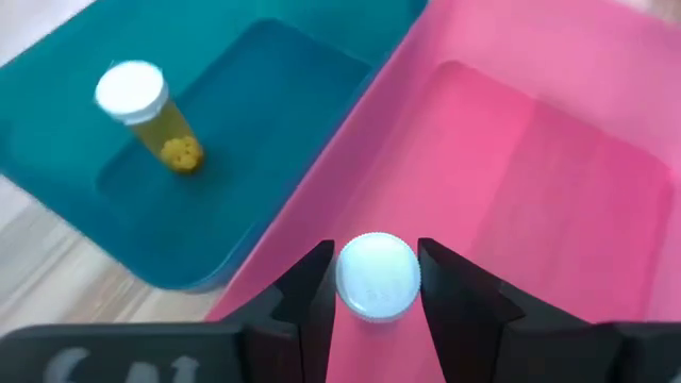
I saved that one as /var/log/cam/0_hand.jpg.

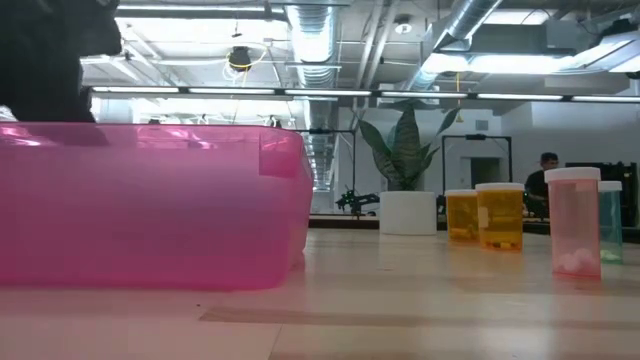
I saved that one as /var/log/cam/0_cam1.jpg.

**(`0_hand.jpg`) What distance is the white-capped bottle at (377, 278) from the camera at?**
10.0 cm.

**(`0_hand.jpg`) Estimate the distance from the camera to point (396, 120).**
21.8 cm.

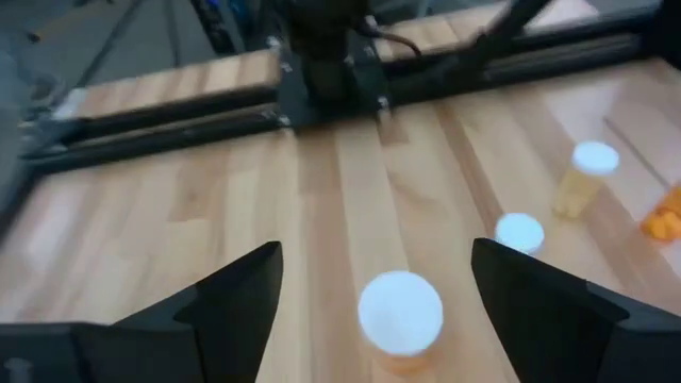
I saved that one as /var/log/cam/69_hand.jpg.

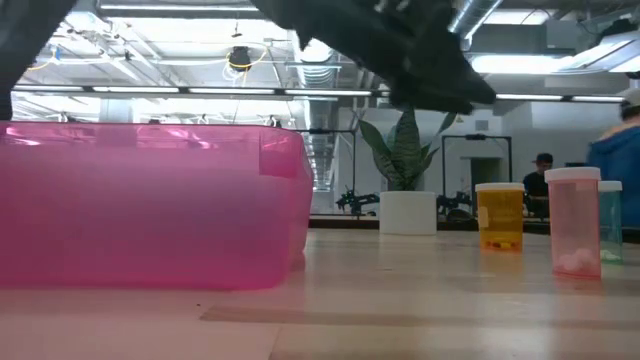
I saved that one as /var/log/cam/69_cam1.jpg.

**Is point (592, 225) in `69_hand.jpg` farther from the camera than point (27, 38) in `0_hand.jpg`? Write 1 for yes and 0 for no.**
1

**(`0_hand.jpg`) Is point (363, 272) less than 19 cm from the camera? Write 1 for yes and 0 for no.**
1

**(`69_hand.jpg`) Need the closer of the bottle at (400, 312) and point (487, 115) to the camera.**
The bottle at (400, 312).

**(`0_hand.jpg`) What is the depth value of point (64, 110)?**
16.5 cm.

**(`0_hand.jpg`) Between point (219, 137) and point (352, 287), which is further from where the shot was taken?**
Point (219, 137).

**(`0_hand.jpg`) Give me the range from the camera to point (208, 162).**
20.2 cm.

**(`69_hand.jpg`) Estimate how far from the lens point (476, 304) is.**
24.2 cm.

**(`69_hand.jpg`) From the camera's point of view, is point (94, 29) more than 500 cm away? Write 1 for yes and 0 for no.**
0

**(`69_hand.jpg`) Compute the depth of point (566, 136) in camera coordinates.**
32.6 cm.

